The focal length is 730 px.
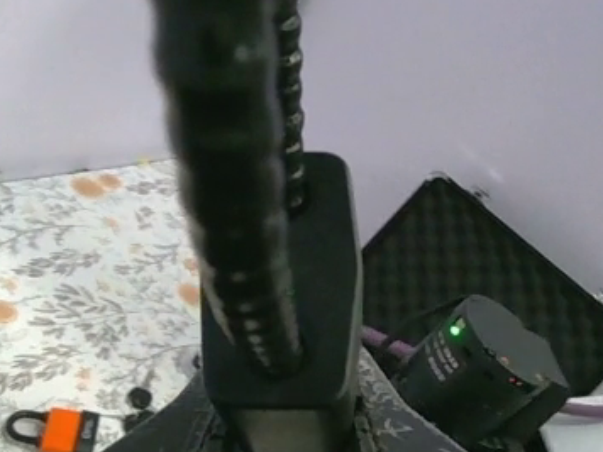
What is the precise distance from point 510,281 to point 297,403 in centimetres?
77.4

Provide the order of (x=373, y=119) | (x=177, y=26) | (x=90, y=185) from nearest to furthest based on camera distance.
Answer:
1. (x=177, y=26)
2. (x=90, y=185)
3. (x=373, y=119)

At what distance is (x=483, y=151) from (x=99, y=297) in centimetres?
48.7

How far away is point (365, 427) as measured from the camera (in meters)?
0.101

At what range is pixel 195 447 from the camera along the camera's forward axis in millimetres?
90

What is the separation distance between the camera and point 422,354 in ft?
1.130

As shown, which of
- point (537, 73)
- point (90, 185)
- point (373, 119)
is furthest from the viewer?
point (373, 119)

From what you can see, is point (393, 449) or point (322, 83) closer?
point (393, 449)

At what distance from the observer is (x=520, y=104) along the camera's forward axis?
2.839ft

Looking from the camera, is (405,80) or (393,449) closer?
(393,449)

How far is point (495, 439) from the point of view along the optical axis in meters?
0.351

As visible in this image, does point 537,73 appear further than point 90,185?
No

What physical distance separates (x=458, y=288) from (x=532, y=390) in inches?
20.70

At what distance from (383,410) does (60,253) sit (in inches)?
28.89

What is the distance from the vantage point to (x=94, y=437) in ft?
1.955

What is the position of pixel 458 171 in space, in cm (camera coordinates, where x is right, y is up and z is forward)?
(19.7, 6.7, 92.4)

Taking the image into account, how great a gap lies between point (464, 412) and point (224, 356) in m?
0.264

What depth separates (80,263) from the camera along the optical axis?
78.8cm

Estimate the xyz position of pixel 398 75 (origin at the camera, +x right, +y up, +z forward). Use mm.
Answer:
(125, 193, 951)

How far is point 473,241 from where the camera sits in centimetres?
84.8

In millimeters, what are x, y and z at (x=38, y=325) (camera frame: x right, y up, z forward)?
(-251, -96, 689)

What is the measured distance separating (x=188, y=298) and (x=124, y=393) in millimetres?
175

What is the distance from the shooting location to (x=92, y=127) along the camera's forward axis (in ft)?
2.971
